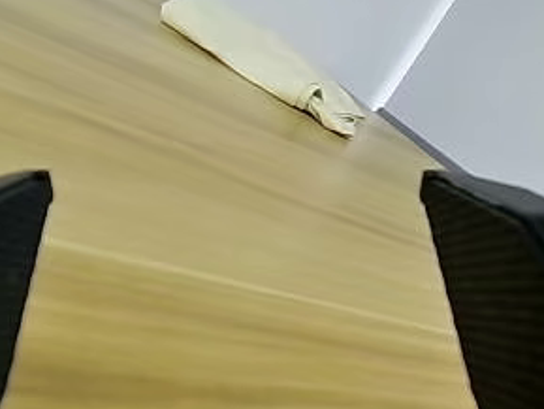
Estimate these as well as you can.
> Work out how far the surface at (467, 53) is from the camera's viewpoint.
33.3 inches
> From the surface at (465, 215), how far is the surface at (467, 53)?
32.5 inches
> Determine the distance from the surface at (460, 196) to the surface at (206, 17).
21.0 inches
> What distance separates the surface at (473, 204) from the camera?
3.4 inches
> What's the depth of the surface at (460, 196) in this frame?
3.5 inches
